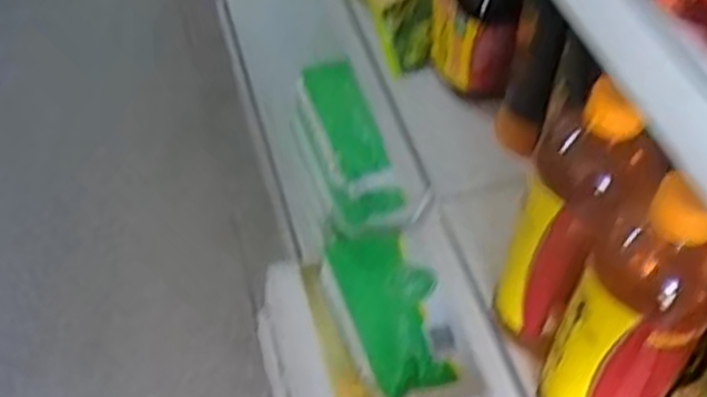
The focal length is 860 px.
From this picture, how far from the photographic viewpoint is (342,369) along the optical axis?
86.4cm

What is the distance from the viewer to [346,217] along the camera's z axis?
98.1 cm

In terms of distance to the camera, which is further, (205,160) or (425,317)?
(205,160)

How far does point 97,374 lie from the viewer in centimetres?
117.2

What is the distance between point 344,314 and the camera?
0.869 metres

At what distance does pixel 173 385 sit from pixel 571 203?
778mm

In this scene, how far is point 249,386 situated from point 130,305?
23.2 centimetres

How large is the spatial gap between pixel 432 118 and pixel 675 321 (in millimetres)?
363

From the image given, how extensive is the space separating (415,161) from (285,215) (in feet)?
1.508

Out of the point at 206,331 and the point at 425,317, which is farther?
the point at 206,331

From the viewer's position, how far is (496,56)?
0.724 m

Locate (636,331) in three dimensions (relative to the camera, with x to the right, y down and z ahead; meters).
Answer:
(0.151, 0.071, 0.453)

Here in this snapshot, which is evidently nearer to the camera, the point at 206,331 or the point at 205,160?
the point at 206,331

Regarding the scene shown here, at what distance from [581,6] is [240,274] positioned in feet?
3.046

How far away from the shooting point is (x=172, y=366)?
116.7 cm

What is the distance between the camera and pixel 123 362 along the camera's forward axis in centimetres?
117.5

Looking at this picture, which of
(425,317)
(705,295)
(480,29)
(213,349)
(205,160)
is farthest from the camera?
(205,160)

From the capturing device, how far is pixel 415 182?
0.764m

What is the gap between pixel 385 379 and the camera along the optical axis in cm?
81.4

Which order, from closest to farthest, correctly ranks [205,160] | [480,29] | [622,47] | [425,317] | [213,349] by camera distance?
[622,47], [480,29], [425,317], [213,349], [205,160]

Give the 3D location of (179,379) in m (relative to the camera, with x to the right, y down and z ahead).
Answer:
(-0.232, 0.242, 1.148)

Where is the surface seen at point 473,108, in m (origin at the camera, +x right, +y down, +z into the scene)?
(0.107, -0.080, 0.762)

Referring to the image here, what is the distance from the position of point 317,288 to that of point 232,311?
0.341 m
